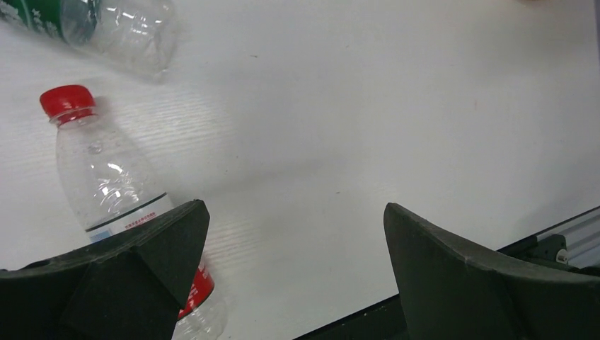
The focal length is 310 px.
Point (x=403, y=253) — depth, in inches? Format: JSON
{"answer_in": 4.7}

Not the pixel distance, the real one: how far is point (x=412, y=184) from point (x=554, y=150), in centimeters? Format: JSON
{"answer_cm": 28.5}

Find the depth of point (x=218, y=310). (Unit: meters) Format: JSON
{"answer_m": 0.255}

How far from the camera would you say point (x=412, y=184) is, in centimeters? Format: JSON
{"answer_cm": 38.5}

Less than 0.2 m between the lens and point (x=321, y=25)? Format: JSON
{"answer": false}

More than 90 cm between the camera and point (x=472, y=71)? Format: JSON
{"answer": false}

